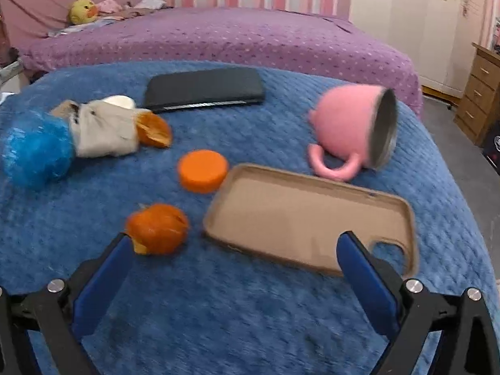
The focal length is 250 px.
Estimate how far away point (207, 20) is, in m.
1.160
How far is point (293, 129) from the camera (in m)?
0.269
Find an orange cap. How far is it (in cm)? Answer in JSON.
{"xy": [202, 169], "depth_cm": 19.9}
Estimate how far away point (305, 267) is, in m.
0.139
